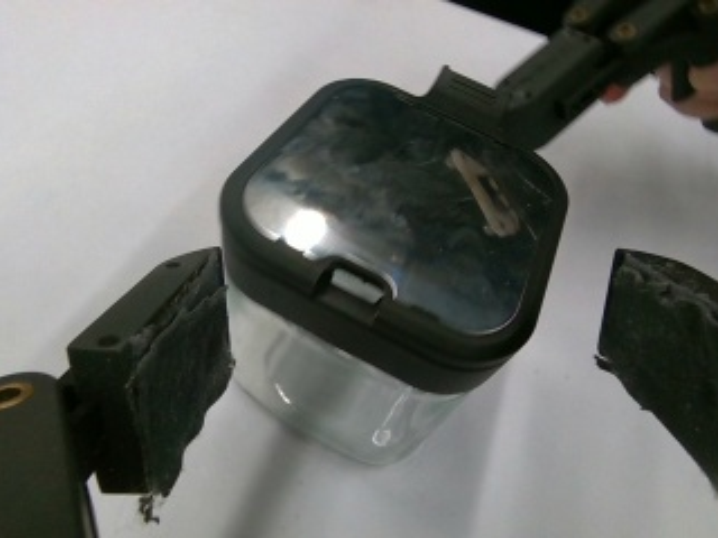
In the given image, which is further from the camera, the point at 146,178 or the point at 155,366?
the point at 146,178

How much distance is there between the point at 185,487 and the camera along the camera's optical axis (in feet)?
0.485

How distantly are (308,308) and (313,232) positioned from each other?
17 millimetres

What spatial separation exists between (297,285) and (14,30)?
0.888 feet

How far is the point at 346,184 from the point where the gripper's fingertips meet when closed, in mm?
27

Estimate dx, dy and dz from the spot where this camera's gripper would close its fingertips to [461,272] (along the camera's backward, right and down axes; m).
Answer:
(0.006, 0.011, -0.001)

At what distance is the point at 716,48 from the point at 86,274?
231 mm

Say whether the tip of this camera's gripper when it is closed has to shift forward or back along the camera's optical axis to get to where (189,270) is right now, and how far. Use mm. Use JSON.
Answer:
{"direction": "back", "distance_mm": 25}

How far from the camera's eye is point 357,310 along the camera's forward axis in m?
0.100

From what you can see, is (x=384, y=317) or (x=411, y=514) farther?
(x=411, y=514)

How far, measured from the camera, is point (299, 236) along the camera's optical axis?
0.345ft

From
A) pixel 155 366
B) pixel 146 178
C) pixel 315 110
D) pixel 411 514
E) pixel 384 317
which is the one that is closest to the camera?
pixel 155 366

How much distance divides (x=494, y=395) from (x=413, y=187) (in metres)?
0.103

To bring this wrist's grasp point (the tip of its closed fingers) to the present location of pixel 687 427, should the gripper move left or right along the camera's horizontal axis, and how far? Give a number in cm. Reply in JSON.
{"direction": "right", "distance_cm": 4.1}

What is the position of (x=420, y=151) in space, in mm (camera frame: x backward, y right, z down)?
(-126, 16, -31)

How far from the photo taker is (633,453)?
0.181 meters

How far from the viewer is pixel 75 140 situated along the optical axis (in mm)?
224

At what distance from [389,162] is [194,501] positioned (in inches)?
4.51

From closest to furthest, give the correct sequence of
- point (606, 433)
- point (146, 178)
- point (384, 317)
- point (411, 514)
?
1. point (384, 317)
2. point (411, 514)
3. point (606, 433)
4. point (146, 178)

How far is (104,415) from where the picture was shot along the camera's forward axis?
0.069m

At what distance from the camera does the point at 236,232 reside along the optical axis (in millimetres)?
105

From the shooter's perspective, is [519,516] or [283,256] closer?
[283,256]

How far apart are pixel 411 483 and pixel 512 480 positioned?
0.119ft

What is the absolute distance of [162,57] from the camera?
272mm

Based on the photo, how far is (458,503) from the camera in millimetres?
160

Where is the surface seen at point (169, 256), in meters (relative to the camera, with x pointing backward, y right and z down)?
(-0.196, -0.076, -0.005)

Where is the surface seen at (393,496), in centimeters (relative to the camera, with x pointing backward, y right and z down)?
(-15.7, 1.1, 7.4)
